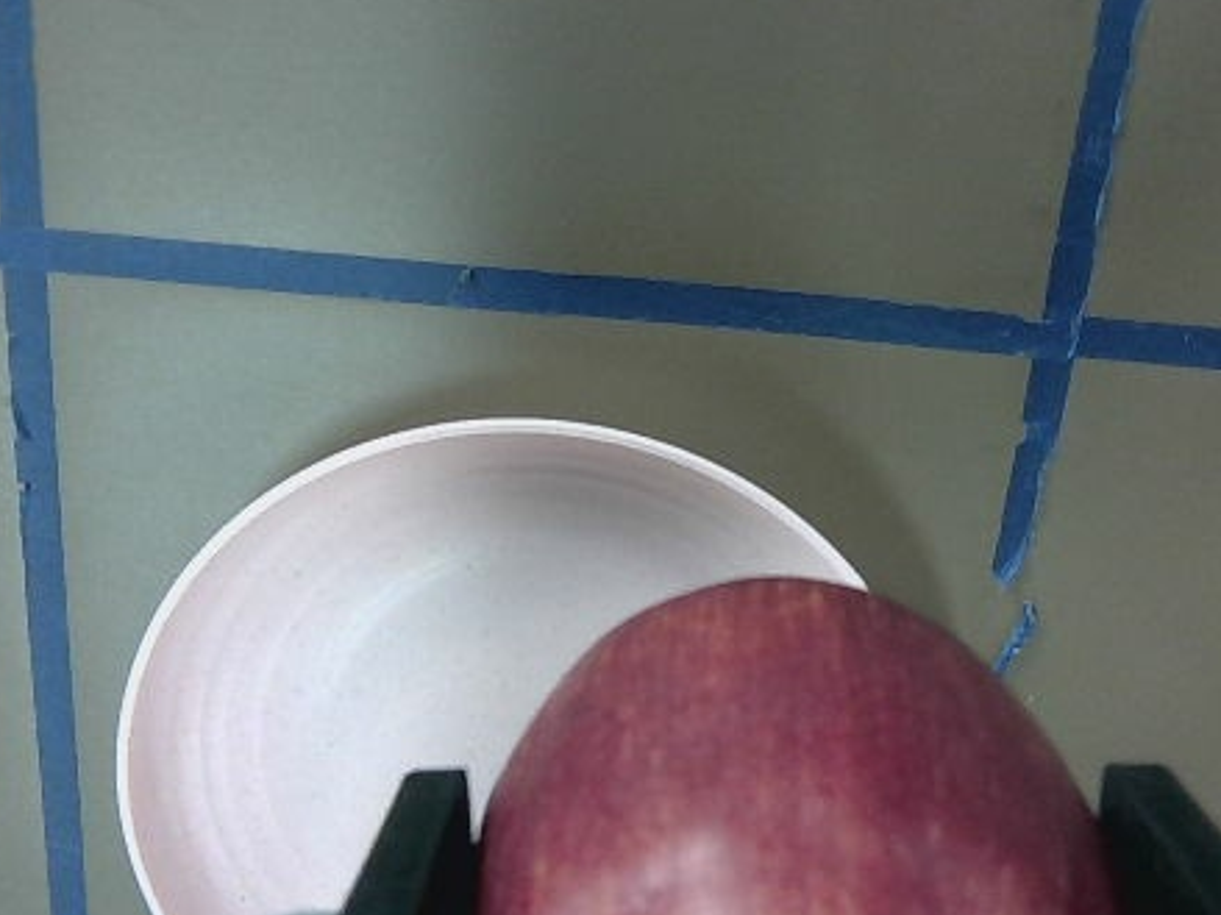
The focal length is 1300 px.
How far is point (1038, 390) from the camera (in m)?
0.311
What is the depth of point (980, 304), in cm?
30.4
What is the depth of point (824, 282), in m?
0.302
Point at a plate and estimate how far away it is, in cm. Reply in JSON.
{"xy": [374, 627], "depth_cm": 32.2}
